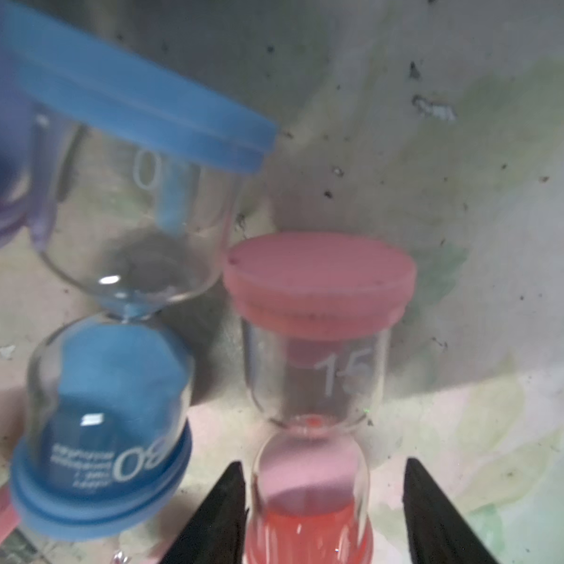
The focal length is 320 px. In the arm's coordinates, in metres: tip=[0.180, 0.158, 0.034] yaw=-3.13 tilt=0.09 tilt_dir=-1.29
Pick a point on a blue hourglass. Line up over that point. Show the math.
Blue hourglass: at (111, 391)
Where the gripper would land: (317, 409)
Gap right in the image ≈ -0.052 m
Gap up in the image ≈ 0.030 m
Image right, in the arm's axes = (cos(yaw), sin(yaw)) = (cos(-3.13), sin(-3.13)) = (-1.000, -0.012)
Image up, in the arm's axes = (-sin(yaw), cos(yaw)) = (0.012, -1.000)
Move = gap right × image right + gap up × image up = -0.052 × (-1.000, -0.012) + 0.030 × (0.012, -1.000) = (0.052, -0.029) m
Goal = tip + move = (0.180, 0.158) + (0.052, -0.029) = (0.232, 0.129) m
Length of the move = √(0.052² + (-0.029)²) = 0.060 m
Already lined up (within 0.02 m)? 0.060 ≥ 0.02, so no
